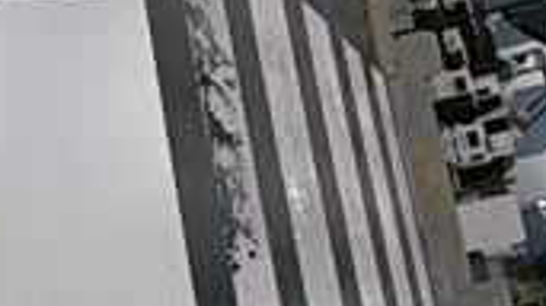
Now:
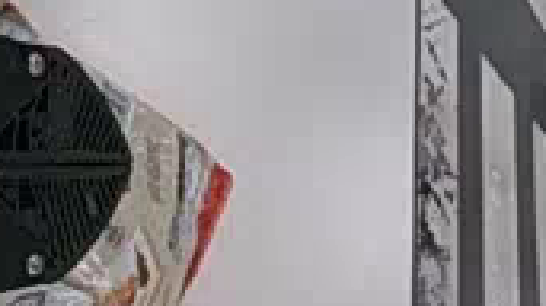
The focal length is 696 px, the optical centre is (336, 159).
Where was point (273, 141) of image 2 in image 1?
[4, 33]
